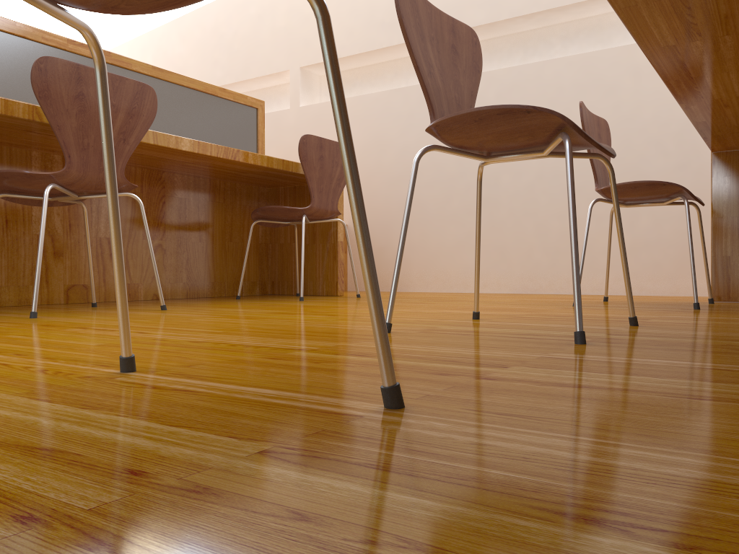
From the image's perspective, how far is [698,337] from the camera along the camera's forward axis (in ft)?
3.63

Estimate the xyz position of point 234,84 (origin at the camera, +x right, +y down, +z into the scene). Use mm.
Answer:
(-962, -1380, 4575)

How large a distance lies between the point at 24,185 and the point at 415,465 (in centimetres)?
175

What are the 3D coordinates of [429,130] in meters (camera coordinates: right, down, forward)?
(0.11, -0.28, 1.21)

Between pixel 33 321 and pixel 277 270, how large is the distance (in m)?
1.82

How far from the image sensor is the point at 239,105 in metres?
3.23

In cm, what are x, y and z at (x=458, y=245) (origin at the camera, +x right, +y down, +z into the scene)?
(50, -18, 358)

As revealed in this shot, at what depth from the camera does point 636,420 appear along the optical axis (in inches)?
19.2

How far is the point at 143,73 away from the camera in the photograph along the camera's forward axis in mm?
2754

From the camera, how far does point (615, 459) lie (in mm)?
385

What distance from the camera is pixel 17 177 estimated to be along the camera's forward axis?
1734mm

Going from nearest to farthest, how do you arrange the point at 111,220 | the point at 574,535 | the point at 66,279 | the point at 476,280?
1. the point at 574,535
2. the point at 111,220
3. the point at 476,280
4. the point at 66,279

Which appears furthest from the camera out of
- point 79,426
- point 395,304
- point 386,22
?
point 386,22

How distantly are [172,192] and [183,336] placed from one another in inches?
71.9

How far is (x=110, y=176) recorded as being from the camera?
0.69 m

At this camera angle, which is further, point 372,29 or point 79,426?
point 372,29

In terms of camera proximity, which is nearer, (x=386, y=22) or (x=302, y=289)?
(x=302, y=289)

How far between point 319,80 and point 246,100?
1.24 metres

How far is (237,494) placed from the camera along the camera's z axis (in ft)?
1.07

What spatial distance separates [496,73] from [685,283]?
1.46 meters

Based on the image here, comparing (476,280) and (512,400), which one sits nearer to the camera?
(512,400)

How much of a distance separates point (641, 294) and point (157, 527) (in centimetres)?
310

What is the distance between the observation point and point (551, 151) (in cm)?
125
